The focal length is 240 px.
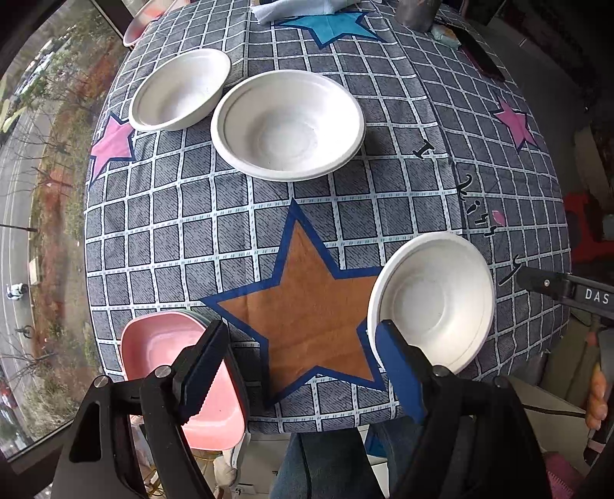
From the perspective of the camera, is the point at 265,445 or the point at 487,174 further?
the point at 265,445

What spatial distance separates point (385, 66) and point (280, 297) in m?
0.407

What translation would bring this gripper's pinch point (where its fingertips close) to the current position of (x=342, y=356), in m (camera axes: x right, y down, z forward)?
(0.044, 0.078, 0.133)

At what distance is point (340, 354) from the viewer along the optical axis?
264mm

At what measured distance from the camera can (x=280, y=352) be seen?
0.865 ft

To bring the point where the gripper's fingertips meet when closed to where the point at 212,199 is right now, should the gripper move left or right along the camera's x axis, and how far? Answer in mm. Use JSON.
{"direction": "left", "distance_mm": 116}

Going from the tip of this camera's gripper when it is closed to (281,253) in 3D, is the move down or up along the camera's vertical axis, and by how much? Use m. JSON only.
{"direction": "up", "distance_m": 0.044}

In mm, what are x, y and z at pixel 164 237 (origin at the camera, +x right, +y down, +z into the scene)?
(-185, -31, 272)

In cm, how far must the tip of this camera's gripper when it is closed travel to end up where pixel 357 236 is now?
16.8

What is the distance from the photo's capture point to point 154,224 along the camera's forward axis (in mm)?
273

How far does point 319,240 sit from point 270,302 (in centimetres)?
9.1

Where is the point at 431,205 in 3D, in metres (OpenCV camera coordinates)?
(0.165, -0.073, 0.273)

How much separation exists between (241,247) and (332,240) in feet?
0.350

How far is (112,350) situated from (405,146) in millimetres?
524

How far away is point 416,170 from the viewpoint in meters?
0.275

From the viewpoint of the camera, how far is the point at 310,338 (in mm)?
265

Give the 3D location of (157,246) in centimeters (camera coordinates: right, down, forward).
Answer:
(-19.7, -2.0, 27.2)

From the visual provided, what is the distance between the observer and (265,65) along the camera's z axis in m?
0.283

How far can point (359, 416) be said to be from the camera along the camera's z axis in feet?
0.859

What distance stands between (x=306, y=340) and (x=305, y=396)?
77mm

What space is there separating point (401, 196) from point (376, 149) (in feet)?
0.228

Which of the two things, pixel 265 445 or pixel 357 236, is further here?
pixel 265 445

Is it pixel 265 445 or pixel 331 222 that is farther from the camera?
pixel 265 445

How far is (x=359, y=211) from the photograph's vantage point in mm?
274

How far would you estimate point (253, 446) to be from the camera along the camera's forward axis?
0.776 meters
